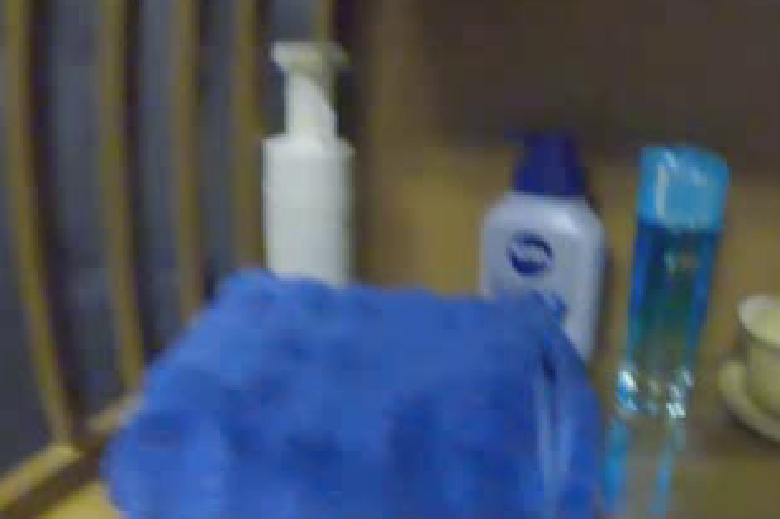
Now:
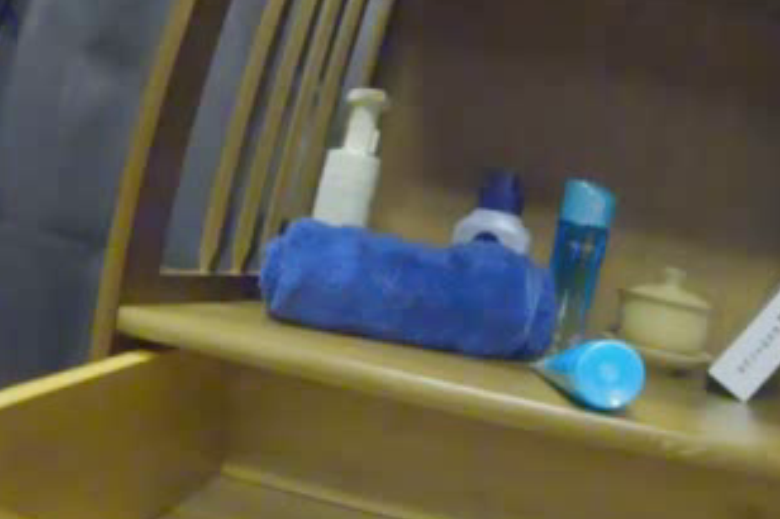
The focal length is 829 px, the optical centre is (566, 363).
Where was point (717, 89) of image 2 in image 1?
out of view
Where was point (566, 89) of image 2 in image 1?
out of view
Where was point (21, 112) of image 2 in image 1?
out of view
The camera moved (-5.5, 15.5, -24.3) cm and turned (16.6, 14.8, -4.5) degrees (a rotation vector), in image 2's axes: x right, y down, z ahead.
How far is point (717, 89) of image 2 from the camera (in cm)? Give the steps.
In image 1: out of view, so can't triangulate
Depth ≈ 67.7 cm
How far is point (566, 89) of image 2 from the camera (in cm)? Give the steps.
In image 1: out of view, so can't triangulate
Depth ≈ 67.6 cm
